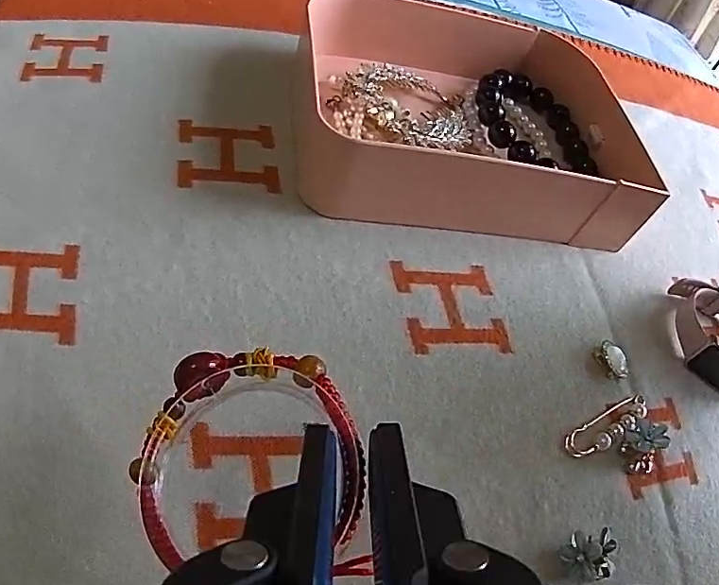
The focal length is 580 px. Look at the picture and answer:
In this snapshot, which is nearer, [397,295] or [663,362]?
[397,295]

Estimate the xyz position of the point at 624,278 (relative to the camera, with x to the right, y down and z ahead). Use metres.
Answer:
(0.142, -0.008, 0.288)

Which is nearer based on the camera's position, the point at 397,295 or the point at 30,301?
the point at 30,301

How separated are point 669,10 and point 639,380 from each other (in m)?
0.772

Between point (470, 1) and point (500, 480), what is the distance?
0.375m

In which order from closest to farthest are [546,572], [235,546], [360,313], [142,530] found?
[235,546] → [142,530] → [546,572] → [360,313]

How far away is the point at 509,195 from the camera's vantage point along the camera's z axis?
252 millimetres

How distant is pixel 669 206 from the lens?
1.114ft

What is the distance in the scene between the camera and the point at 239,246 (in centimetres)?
23.3

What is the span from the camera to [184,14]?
0.313 m

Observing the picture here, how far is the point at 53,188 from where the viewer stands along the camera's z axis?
0.223 m

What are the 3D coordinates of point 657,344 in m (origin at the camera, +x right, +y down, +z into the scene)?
(0.152, 0.026, 0.269)

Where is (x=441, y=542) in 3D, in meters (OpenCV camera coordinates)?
(0.013, 0.039, 0.084)

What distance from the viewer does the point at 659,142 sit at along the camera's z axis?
0.385 metres

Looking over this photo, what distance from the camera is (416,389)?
220 millimetres

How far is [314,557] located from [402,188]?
0.184 meters

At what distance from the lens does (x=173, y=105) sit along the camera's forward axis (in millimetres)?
268

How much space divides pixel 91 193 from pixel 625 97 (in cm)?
38.6

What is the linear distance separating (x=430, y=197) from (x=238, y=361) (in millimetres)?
141

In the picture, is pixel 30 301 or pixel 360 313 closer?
pixel 30 301

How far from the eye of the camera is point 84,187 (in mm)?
228

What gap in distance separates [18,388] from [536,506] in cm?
19.5

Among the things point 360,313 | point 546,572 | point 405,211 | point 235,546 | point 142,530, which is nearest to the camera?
point 235,546
